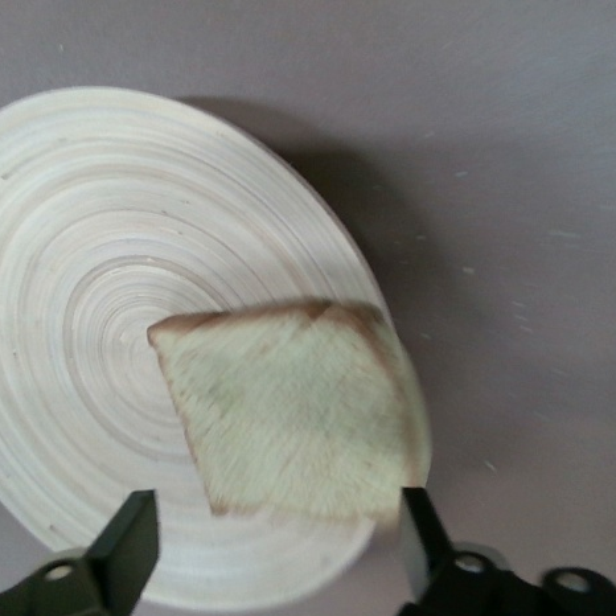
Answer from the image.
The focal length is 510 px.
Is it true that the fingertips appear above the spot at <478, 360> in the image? no
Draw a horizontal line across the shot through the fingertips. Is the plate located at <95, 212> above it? yes
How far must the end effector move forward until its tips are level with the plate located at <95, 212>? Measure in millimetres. 117 mm
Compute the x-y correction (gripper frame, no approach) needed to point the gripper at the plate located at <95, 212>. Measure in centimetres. left 10 cm; up 10 cm
